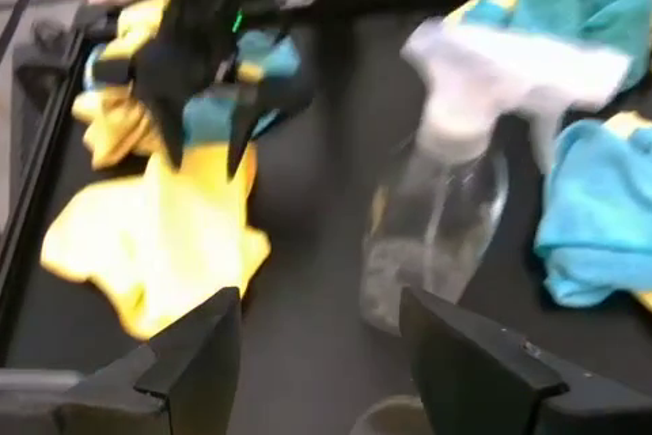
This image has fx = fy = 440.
- To back the gripper away from the soft teal microfiber towel seen at x=628, y=197 along the image's horizontal axis, should it move left or right?
- Left
- Determine if the yellow towel seen at x=151, y=238 sits right or left of the soft teal microfiber towel seen at x=628, y=197 in the picture.
- Left
